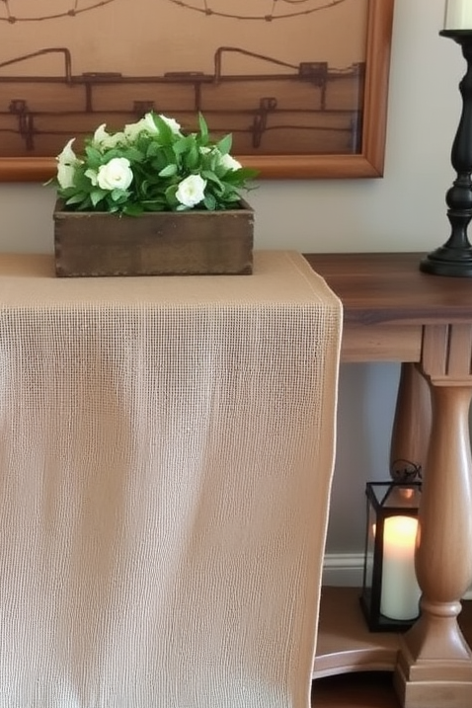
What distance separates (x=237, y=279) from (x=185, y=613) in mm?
548

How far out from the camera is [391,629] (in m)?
2.03

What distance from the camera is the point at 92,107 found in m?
1.97

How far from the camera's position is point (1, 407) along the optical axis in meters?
1.59

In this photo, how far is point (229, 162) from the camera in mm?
1743

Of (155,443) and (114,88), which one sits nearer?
(155,443)

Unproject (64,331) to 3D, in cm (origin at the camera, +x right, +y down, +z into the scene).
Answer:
(-26, -3, 156)

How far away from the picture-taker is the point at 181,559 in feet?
5.55

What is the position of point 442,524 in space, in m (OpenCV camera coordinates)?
(0.35, 0.29, 1.83)

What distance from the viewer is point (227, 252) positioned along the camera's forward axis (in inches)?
68.4

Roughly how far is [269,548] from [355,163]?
2.55ft

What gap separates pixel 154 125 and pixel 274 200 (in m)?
0.42

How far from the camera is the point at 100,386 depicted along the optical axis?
1592 millimetres

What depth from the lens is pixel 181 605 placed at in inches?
67.2

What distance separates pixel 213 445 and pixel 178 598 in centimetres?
27

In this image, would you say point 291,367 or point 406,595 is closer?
point 291,367

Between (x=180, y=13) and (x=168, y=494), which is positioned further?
(x=180, y=13)

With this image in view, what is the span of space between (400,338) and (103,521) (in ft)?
1.83

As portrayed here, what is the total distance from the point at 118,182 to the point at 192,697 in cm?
84

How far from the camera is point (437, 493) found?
1.83 metres

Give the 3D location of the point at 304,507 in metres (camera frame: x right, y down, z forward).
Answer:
(0.11, 0.24, 1.69)
